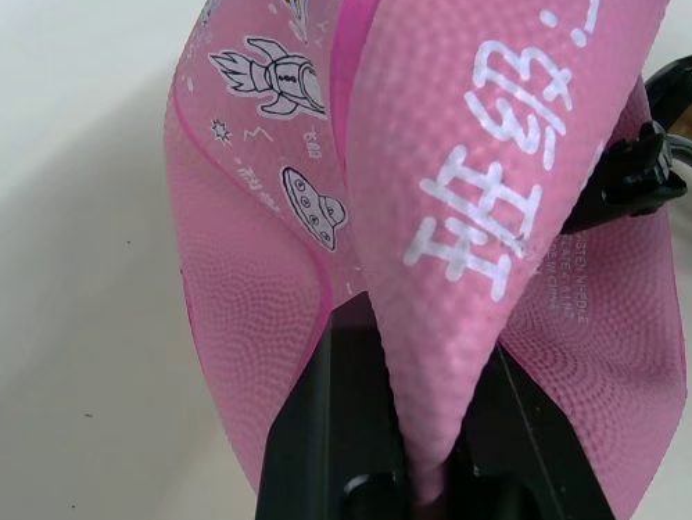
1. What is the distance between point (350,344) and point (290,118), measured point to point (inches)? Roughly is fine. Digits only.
2
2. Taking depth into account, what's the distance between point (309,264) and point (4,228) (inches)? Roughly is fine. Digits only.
7
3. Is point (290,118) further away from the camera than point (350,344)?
yes
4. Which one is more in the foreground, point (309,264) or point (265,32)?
point (265,32)
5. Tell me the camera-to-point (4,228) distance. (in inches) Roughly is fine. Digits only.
9
